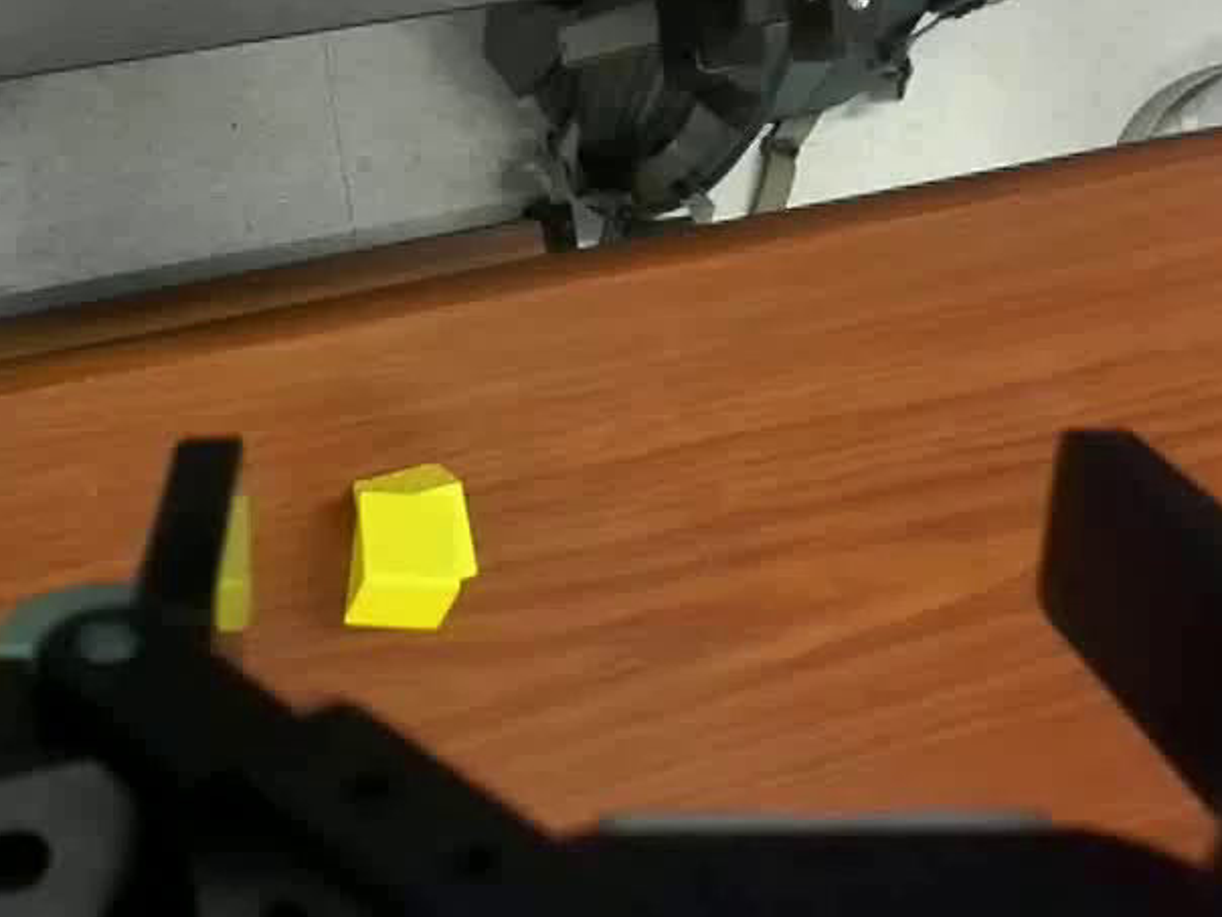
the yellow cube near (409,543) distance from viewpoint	17.4in.
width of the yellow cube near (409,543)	1.4in.
